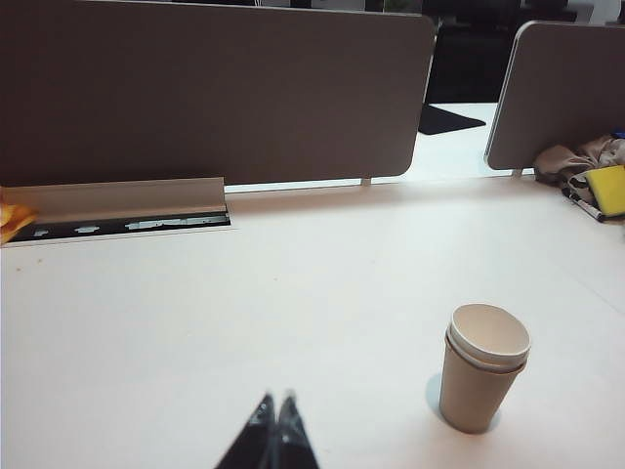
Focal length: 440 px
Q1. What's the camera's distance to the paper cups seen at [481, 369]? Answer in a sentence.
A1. The camera is 40.4 centimeters from the paper cups seen at [481, 369].

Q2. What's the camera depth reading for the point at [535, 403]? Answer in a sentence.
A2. I'd estimate 49.4 centimeters.

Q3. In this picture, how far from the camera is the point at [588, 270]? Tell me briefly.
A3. 74.5 centimeters or so.

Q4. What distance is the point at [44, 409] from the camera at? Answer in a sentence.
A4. The depth is 44.5 centimeters.

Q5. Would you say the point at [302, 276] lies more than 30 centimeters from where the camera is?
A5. yes

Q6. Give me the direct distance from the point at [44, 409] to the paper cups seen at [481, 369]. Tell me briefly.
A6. Roughly 42.9 centimeters.

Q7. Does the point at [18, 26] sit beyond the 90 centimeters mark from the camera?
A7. no

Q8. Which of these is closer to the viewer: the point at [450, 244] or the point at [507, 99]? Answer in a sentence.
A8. It looks like the point at [450, 244] is nearer.

